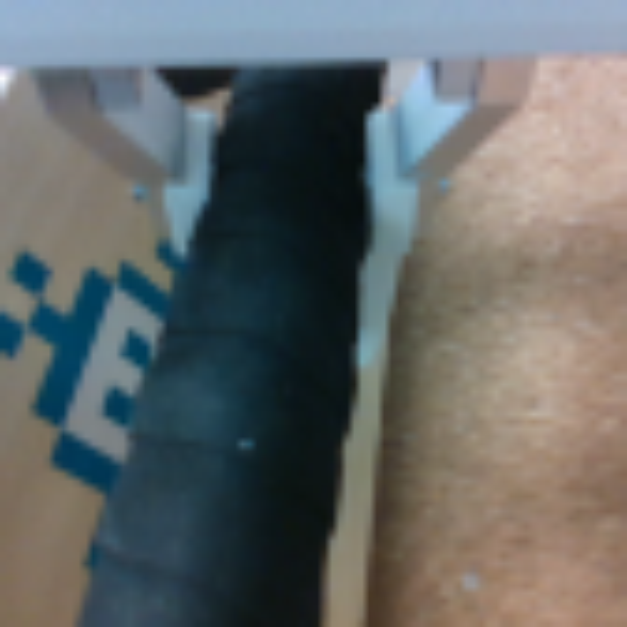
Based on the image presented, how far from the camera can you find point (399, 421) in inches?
10.83

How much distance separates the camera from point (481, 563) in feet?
0.772

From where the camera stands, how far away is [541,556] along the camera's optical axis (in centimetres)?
22.8

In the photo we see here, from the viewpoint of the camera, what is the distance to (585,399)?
246mm

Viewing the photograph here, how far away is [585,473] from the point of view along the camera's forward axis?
0.768ft

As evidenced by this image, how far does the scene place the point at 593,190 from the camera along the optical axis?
0.288 meters

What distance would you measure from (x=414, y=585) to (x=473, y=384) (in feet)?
0.228

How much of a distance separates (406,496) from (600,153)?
0.148 meters

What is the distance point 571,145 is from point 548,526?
0.150 m

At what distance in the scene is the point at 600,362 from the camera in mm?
250

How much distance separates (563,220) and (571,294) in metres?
0.033

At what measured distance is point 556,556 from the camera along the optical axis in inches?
8.89

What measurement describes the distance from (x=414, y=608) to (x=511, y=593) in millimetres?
30

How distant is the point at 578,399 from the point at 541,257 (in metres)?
0.060

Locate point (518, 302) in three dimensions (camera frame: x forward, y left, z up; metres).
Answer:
(0.278, -0.070, 0.004)

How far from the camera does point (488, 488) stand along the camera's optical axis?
0.808 ft

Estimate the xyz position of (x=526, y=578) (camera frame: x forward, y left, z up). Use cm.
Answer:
(22.7, -5.9, -7.6)

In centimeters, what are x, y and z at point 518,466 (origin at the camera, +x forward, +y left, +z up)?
(24.5, -6.2, -4.7)
